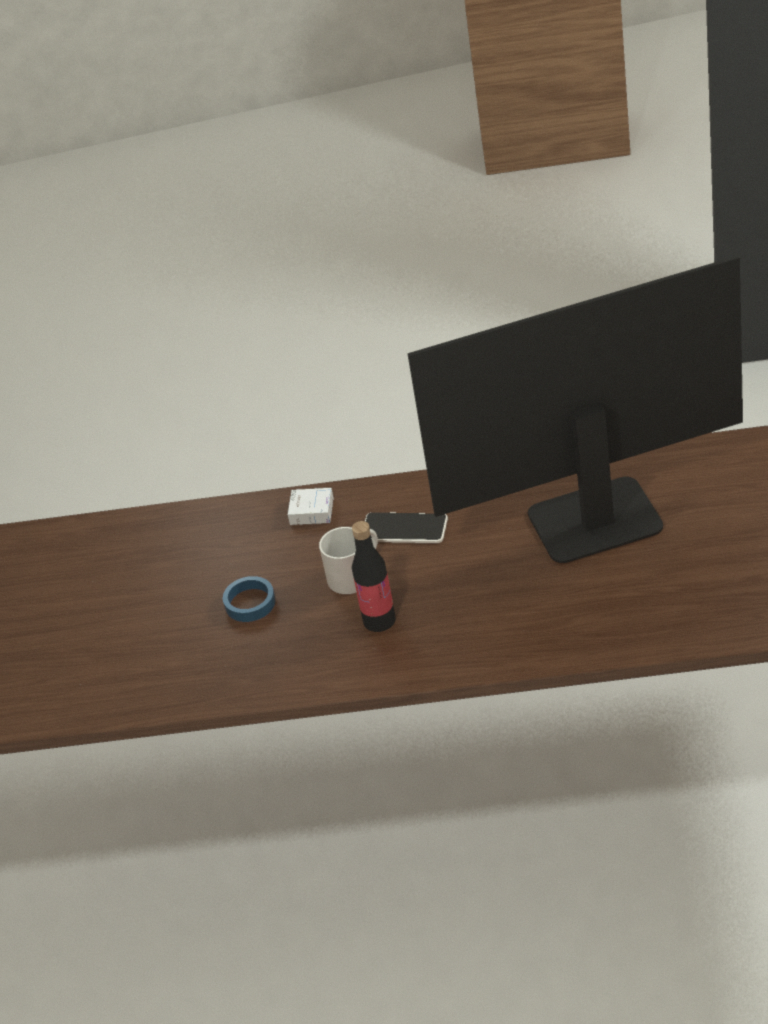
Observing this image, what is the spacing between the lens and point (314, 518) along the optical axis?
3.70 m

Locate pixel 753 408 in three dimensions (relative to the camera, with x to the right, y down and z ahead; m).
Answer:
(0.903, -0.253, 4.717)

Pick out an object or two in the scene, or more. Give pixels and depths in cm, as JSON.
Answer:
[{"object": "monitor", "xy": [582, 403], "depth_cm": 340.7}, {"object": "bottle", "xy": [371, 582], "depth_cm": 338.5}]

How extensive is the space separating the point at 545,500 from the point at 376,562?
0.43 m

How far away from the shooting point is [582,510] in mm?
3552

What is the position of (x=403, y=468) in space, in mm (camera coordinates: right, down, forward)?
(48, -107, 4735)

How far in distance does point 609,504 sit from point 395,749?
0.83 m

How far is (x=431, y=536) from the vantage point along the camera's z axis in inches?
142.60

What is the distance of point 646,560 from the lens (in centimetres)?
350.7

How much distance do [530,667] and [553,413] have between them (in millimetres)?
449

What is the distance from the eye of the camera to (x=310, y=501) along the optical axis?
12.181ft

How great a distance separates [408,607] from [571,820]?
663 millimetres

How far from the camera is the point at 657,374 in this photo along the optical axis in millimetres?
3415

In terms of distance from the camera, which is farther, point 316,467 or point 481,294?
point 481,294

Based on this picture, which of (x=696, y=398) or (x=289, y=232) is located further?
(x=289, y=232)

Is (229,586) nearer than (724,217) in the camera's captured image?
Yes

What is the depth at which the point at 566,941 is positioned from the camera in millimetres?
3658

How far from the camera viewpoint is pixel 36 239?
5.74 m
